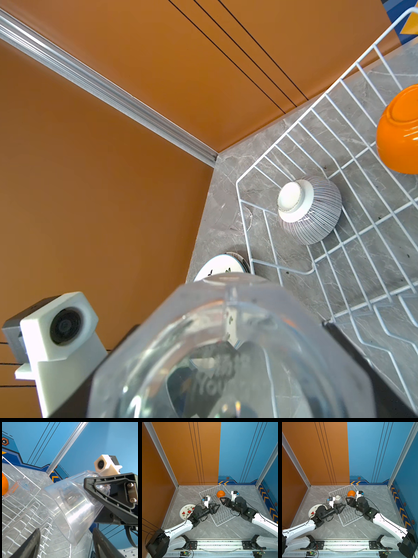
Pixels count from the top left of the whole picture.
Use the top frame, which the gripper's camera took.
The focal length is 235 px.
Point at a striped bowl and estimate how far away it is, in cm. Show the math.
Pixel: (308, 210)
Edges: (281, 219), (341, 198)
Size in pixels = sqrt((341 - 281)^2 + (219 - 198)^2) = 64 px
Actual size: about 9.5 cm
Depth = focal length * actual size / size in pixels = 235 * 9.5 / 64 = 34.9 cm
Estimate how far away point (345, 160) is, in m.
0.417
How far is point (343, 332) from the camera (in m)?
0.317
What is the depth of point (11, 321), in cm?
15.3
